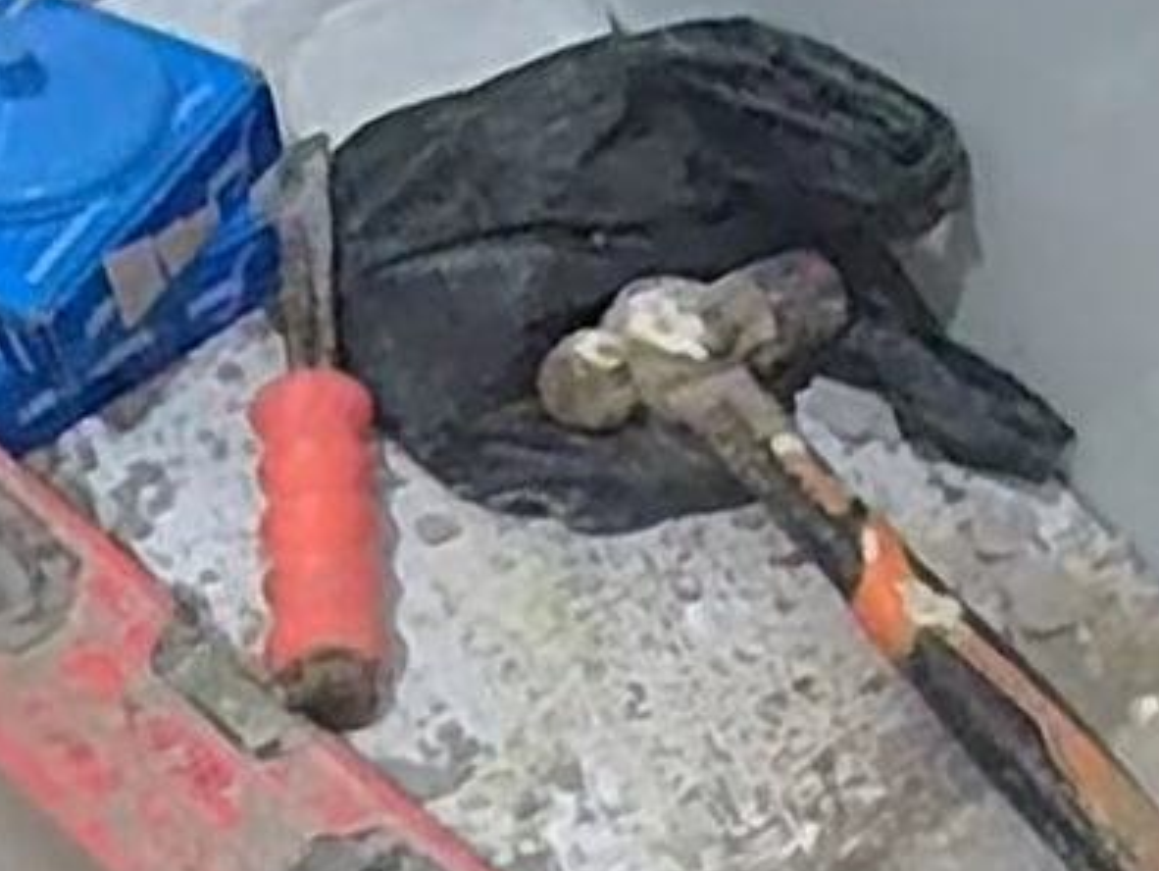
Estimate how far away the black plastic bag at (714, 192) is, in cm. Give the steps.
Endpoints: (378, 421), (1068, 426)
Actual size ~ 19.7 cm
Size in pixels = sqrt((1068 - 378)**2 + (426 - 421)**2) = 690 px
Focal length ~ 2140 px
Depth = focal length * actual size / size in pixels = 2140 * 19.7 / 690 = 61.1 cm
